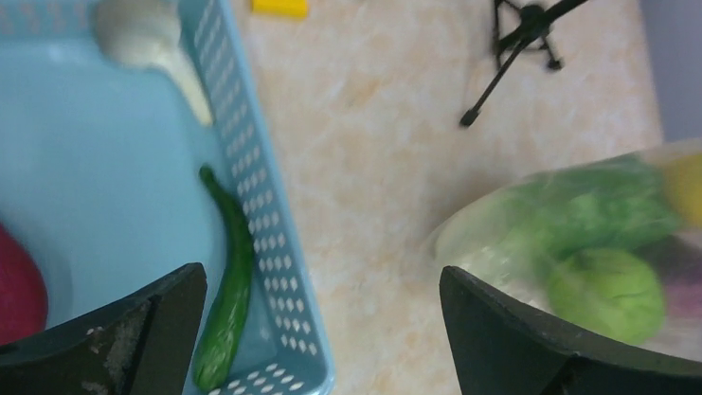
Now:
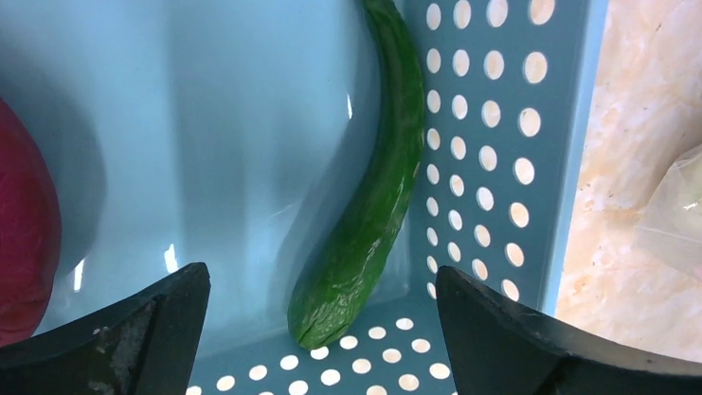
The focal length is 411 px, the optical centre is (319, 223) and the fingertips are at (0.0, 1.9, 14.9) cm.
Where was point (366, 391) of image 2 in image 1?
out of view
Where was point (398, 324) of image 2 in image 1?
[268, 367]
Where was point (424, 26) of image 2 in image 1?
[238, 195]
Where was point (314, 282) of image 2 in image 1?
[203, 338]
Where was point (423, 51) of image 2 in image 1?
[241, 205]
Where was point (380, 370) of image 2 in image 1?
[251, 390]
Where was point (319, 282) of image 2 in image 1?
[206, 336]
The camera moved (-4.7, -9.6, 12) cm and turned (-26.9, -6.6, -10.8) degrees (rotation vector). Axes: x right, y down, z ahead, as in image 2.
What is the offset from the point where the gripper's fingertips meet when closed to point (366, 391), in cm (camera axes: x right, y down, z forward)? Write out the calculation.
Same point in image 1: out of view, so can't triangulate
Depth by eye ~ 17.0 cm
Right of the camera = (x - centre x) * depth / focal length = (366 - 319) * 17.0 / 411 = 1.9 cm
Down from the camera = (y - centre y) * depth / focal length = (391 - 223) * 17.0 / 411 = 6.9 cm
Offset = (right, down, depth) - fingertips = (1.9, 6.9, 17.0) - (0.0, 1.9, 14.9) = (1.9, 5.0, 2.1) cm
Would closing now pinch that exact spot? no
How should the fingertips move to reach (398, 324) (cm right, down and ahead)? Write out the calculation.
Same point in image 1: (268, 367)
Lens distortion: small
With the camera's turn undone = (268, 367) rotated by (26.9, 6.6, 10.8) degrees = (311, 162)
Shift in y = 162 - 324 = -162 px
Pixels from centre = 162 - 223 = -61 px
Depth = (focal length * move down - pixels from centre * move ahead) / shift = (411 * (-9.6) - (-61) * 12) / (-162) = (-3945.6 - (-732)) / (-162) = -3213.6 / (-162) = 19.8 cm
Right of the camera = (x - centre x) * depth / focal length = (398 - 319) * 19.8 / 411 = 3.8 cm
Down from the camera = (y - centre y) * depth / focal length = (324 - 223) * 19.8 / 411 = 4.9 cm
Offset = (right, down, depth) - fingertips = (3.8, 4.9, 19.8) - (0.0, 1.9, 14.9) = (3.8, 3.0, 4.9) cm
Would closing now pinch that exact spot? no
